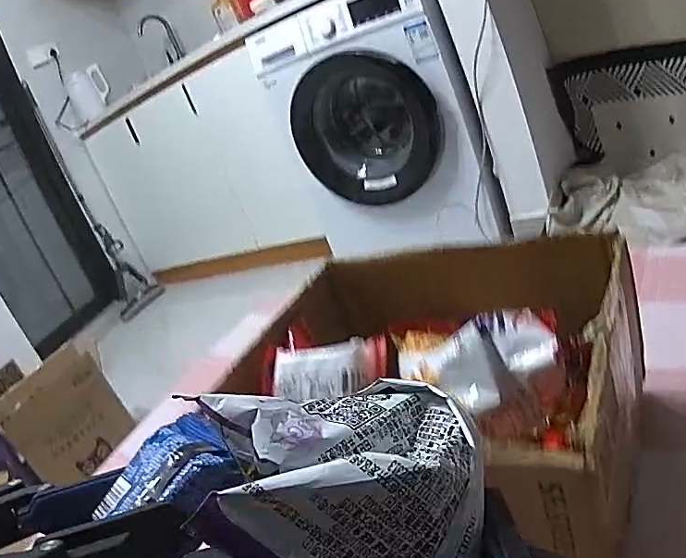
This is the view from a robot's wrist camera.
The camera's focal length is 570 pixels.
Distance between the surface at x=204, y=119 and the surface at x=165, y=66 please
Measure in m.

0.804

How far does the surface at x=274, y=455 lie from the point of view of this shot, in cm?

10.0

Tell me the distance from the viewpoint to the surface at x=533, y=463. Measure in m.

0.183

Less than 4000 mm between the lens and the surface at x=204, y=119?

Yes.

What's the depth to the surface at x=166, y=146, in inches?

96.9

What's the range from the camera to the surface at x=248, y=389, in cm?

34.1

